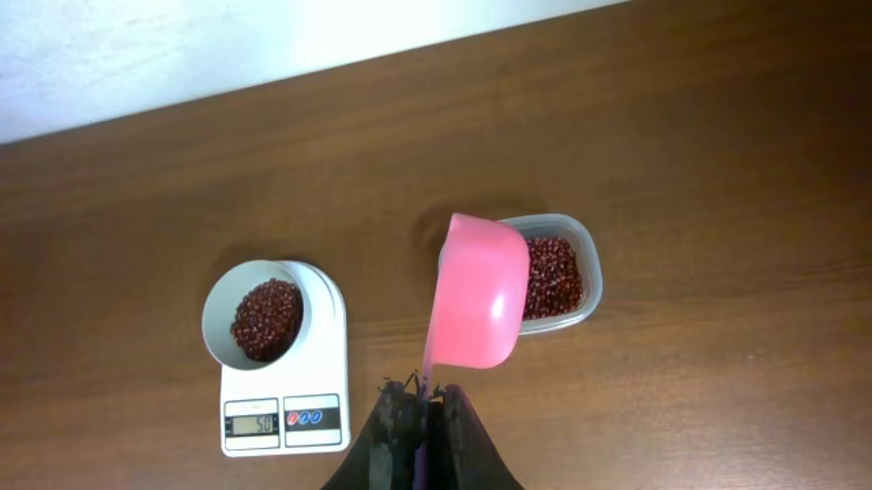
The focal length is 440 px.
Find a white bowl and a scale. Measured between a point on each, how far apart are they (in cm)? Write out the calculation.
White bowl: pixel (252, 272), depth ≈ 50.7 cm
Scale: pixel (286, 396), depth ≈ 50.7 cm
Gap in the image plane ≈ 14.8 cm
Depth gap = 50.7 − 50.7 = 0.0 cm
Total distance = √(gap in the image plane² + depth gap²) = √(14.8² + 0.0²) = 14.8 cm
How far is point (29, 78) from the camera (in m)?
0.608
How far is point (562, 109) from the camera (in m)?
0.582
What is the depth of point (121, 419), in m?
0.554
